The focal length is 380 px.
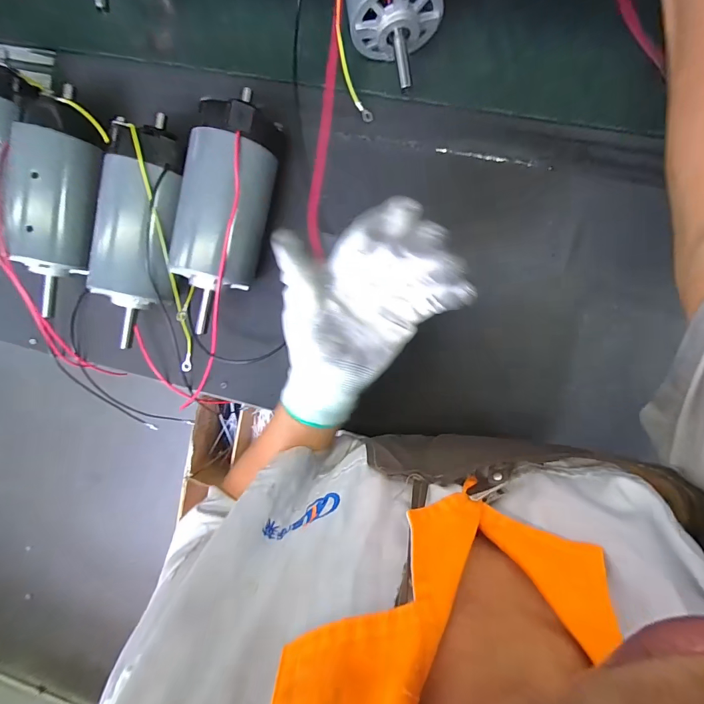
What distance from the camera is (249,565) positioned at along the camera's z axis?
0.221m

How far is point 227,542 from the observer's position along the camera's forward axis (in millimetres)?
236

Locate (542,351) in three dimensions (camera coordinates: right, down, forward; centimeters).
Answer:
(19.0, -0.1, 37.5)

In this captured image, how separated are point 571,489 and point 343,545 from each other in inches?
5.29

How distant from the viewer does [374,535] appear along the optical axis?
0.215 metres

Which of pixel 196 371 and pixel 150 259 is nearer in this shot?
pixel 150 259

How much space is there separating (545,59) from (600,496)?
0.383 m

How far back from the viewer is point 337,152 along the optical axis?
0.382 metres

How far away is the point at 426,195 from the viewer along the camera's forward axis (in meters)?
0.375

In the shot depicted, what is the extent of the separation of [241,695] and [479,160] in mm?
426

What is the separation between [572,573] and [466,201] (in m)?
0.319

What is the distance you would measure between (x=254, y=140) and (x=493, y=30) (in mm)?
247

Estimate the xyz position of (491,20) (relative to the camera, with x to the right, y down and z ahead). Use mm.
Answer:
(130, -309, 351)

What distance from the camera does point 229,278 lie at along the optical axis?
1.225ft

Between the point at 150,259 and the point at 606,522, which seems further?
the point at 150,259

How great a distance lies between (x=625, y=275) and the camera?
348mm

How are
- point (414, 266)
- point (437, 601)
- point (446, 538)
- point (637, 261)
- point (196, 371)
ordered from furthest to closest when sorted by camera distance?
1. point (196, 371)
2. point (637, 261)
3. point (414, 266)
4. point (446, 538)
5. point (437, 601)

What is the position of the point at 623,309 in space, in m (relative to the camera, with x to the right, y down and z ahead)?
(0.255, -0.040, 0.354)

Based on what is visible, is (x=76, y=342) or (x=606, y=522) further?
(x=76, y=342)

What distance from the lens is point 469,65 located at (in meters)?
0.359

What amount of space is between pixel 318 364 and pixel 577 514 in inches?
7.34

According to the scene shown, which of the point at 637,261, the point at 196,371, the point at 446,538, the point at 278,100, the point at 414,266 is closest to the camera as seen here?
the point at 446,538

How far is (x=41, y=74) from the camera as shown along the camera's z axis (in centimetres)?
41.9
